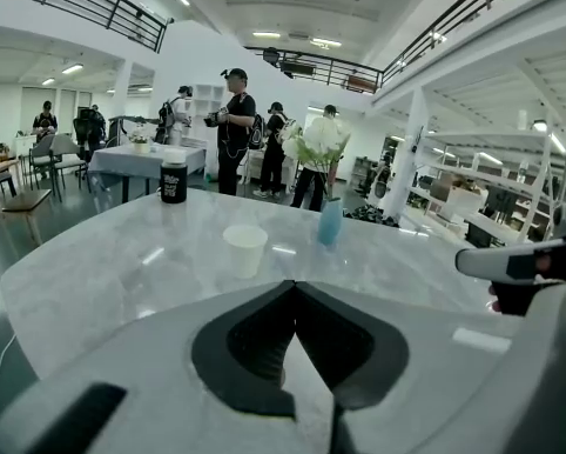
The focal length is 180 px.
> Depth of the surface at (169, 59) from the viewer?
2422 mm
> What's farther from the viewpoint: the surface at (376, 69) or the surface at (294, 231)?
the surface at (376, 69)
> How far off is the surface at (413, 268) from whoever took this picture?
400 mm
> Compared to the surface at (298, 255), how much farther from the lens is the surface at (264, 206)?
227 mm
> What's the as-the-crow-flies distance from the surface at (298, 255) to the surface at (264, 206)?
283 mm
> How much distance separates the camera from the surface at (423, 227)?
2030 mm
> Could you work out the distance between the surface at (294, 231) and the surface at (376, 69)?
5692 mm
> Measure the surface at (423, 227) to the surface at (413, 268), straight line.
2259 mm
